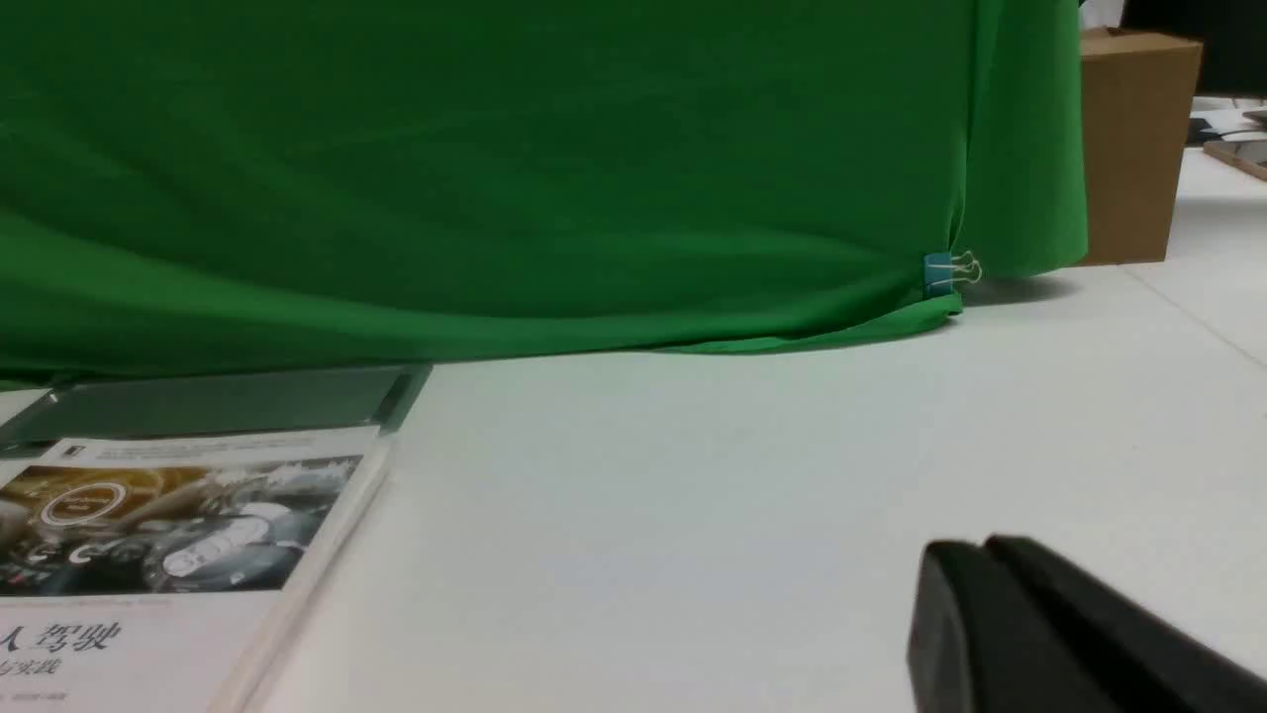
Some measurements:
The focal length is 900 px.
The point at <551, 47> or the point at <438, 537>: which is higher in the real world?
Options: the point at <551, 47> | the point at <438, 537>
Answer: the point at <551, 47>
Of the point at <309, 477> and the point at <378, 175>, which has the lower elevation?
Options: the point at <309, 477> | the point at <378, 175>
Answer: the point at <309, 477>
